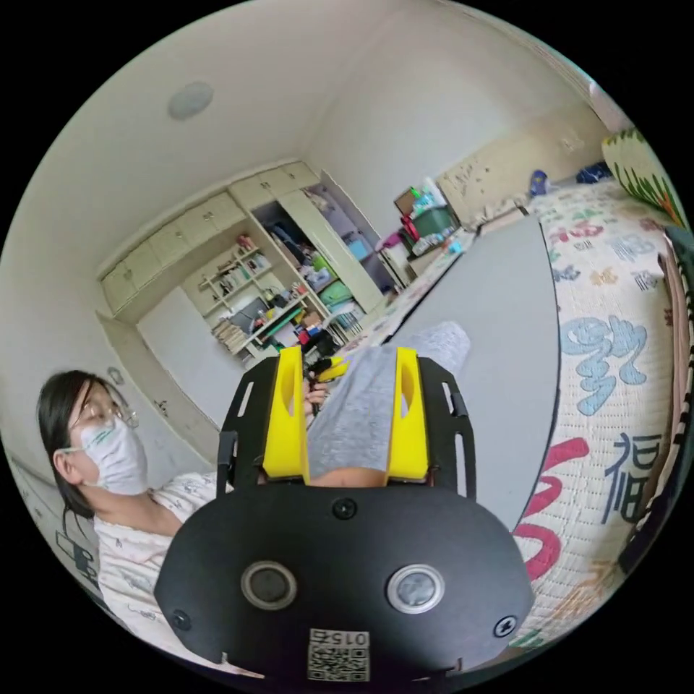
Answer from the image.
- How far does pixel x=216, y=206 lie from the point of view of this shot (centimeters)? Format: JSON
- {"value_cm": 242}
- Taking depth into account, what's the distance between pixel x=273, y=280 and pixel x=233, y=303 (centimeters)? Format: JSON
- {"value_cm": 83}
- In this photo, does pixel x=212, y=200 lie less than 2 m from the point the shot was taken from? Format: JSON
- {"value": false}
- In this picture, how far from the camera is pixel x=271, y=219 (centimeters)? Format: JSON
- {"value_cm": 300}
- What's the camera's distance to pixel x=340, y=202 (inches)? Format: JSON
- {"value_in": 125}
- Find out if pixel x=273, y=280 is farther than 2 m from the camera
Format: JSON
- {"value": true}
